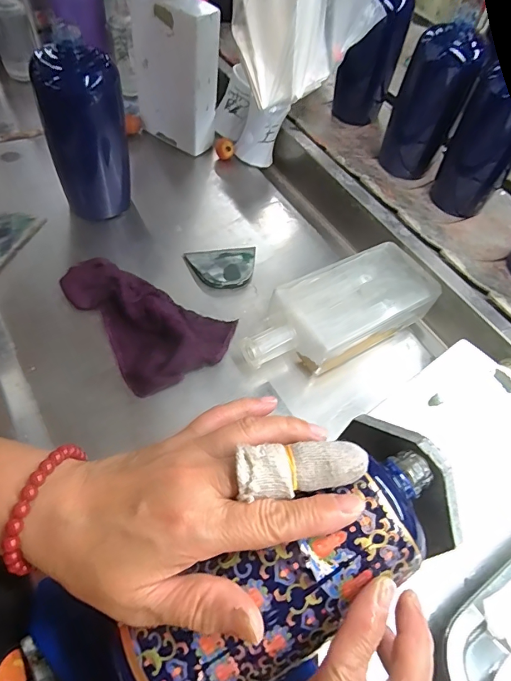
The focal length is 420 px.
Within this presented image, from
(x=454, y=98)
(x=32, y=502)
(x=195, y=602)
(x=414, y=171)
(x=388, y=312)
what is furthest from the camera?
(x=414, y=171)

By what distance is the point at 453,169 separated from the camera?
0.55 meters

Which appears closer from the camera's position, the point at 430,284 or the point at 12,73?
the point at 430,284

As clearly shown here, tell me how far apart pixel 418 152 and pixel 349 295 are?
11.42 inches

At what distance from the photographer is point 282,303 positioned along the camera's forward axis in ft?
1.39

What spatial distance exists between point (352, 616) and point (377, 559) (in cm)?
2.9

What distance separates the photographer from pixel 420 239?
0.51 meters

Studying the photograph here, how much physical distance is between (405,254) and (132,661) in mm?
442

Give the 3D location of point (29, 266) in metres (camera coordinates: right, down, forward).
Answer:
(-0.247, -0.081, 0.463)

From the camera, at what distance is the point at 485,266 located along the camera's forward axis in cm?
51.6

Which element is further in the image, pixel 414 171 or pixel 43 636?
pixel 414 171

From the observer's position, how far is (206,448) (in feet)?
0.74

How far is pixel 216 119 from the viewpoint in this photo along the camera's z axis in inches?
24.70

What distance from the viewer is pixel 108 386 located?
1.287 feet

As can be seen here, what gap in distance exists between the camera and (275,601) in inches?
7.89

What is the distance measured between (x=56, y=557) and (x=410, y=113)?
61.8cm

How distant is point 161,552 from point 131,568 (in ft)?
0.05

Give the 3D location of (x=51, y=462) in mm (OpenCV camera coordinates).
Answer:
(-107, 64, 222)

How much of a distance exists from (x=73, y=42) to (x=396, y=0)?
0.41 m

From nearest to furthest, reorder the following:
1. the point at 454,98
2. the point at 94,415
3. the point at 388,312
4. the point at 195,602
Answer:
the point at 195,602 → the point at 94,415 → the point at 388,312 → the point at 454,98

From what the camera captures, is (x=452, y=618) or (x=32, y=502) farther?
(x=452, y=618)

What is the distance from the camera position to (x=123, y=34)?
631mm

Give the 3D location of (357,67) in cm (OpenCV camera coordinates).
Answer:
(14.7, -39.5, 61.2)
